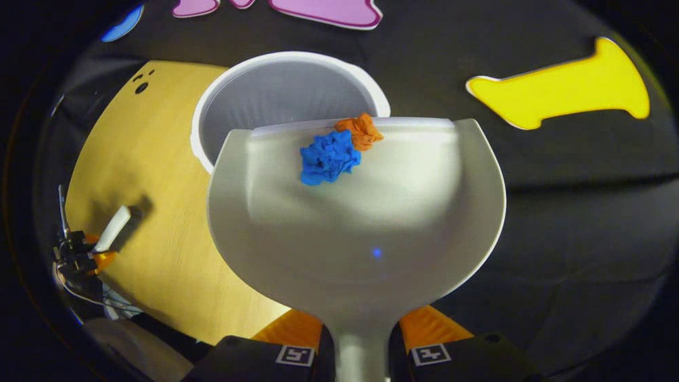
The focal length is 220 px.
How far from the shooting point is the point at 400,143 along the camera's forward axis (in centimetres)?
17.0

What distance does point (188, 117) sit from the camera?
42.9 centimetres

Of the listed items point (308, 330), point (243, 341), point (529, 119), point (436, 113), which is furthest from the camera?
point (436, 113)

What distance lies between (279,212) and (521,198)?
671mm

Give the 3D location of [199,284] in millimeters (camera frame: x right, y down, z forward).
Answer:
(-303, 217, 352)

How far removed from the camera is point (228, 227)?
0.465 ft

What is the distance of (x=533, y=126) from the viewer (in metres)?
0.24

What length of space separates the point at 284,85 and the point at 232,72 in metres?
0.10

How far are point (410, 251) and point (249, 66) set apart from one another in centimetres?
31.3

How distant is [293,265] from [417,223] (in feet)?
0.33

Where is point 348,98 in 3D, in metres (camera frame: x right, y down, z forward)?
(0.010, -0.154, 0.297)

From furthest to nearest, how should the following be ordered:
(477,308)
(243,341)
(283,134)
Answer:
(477,308) > (283,134) > (243,341)

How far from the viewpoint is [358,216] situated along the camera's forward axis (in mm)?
164

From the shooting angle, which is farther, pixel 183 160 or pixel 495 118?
pixel 183 160

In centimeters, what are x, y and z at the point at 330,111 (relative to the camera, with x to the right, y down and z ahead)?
(-1.6, -14.8, 34.0)

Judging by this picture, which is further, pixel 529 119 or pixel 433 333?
pixel 529 119

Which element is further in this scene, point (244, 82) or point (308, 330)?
point (244, 82)

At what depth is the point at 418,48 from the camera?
22.0cm

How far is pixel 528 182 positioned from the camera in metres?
0.43

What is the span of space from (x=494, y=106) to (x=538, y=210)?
17.26 inches

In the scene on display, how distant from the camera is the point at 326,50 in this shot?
0.950ft

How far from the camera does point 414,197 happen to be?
163 millimetres

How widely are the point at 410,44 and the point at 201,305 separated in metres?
0.64
